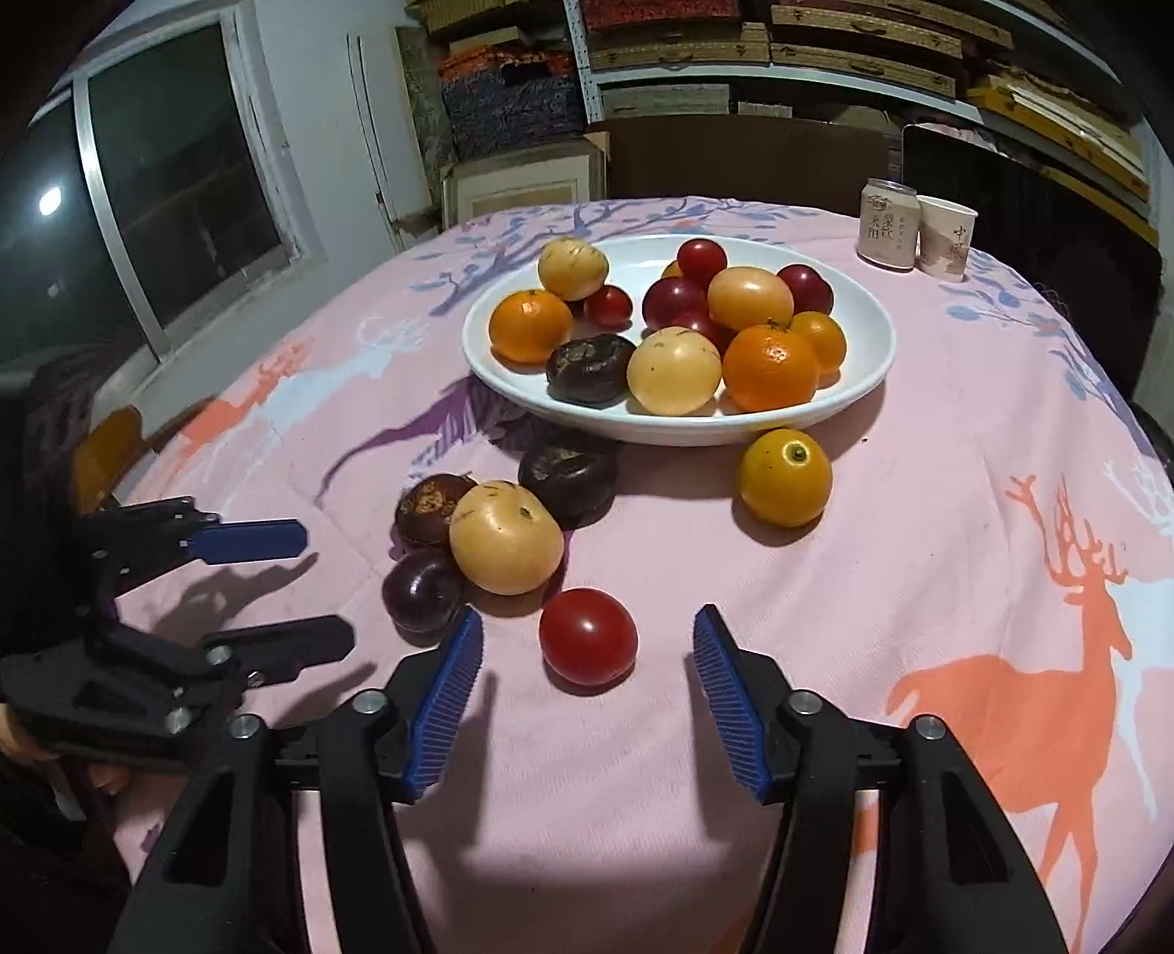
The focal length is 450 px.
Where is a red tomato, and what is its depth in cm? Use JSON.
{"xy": [588, 637], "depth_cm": 12.3}
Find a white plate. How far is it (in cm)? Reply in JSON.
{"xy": [874, 346], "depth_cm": 20.1}
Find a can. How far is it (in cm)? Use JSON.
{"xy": [890, 222], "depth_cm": 30.3}
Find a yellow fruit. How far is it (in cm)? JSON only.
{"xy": [507, 538], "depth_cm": 14.4}
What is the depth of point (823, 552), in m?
0.153
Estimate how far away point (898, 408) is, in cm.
19.9
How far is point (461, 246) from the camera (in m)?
0.523
